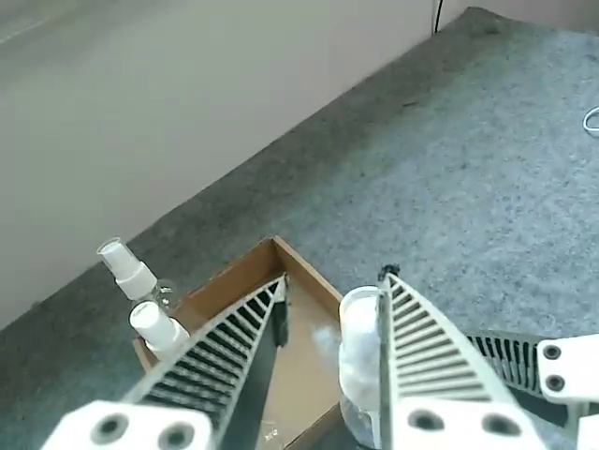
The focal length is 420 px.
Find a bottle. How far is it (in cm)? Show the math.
Position in the image: (136, 280)
Edge pixels: (98, 249), (173, 311)
Apparent span = √((173 − 98)² + (311 − 249)²) = 97 px
True span ≈ 7.0 cm
Depth = focal length × true span / apparent span = 420 × 7.0 / 97 = 30.3 cm
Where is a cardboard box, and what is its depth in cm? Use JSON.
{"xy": [304, 393], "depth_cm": 33.1}
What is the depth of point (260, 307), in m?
0.12
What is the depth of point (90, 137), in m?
0.41
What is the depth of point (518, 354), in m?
0.15
